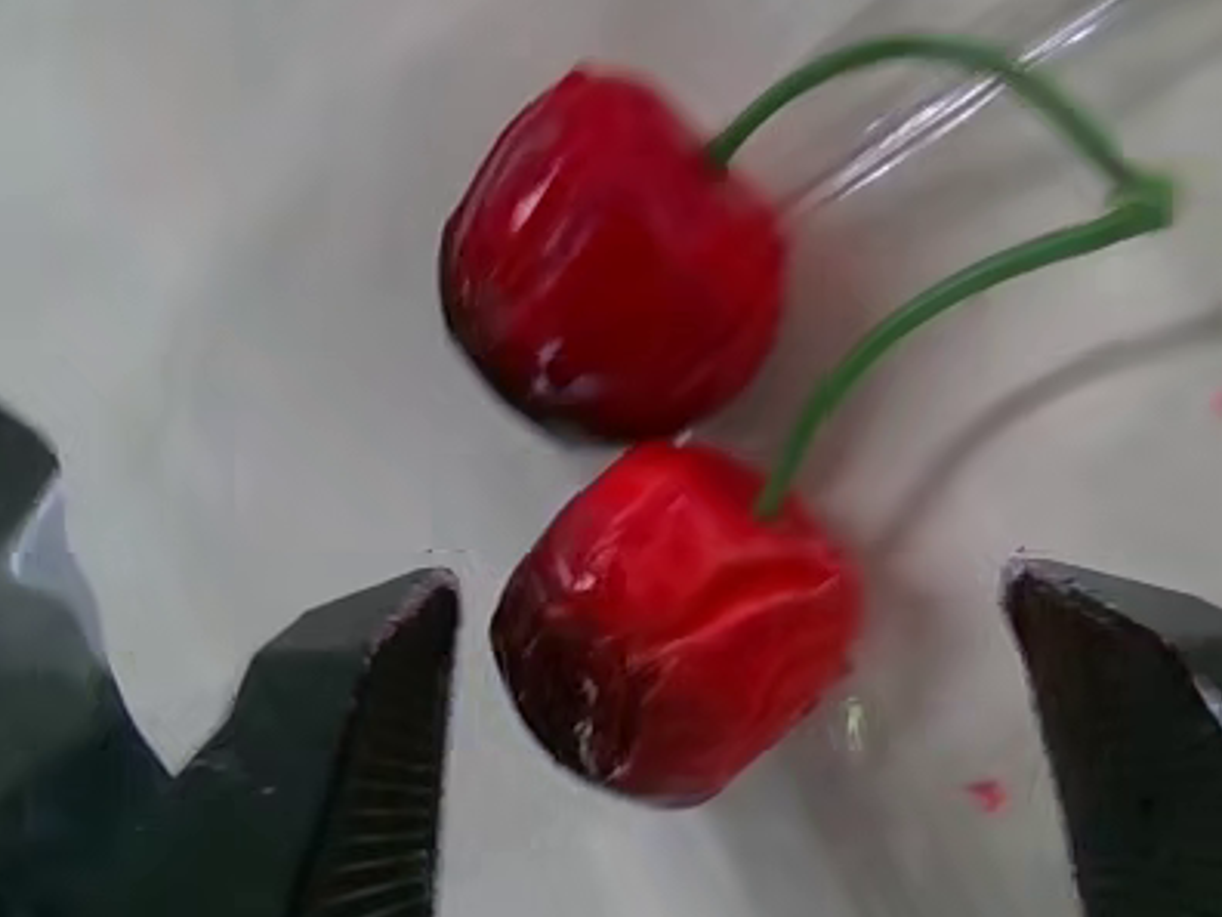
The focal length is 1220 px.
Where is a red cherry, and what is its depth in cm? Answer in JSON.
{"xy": [612, 270], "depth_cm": 10.3}
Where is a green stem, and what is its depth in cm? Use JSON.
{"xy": [1146, 202], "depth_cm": 9.6}
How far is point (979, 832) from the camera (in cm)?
10.6
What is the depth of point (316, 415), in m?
0.14
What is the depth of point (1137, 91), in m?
0.10
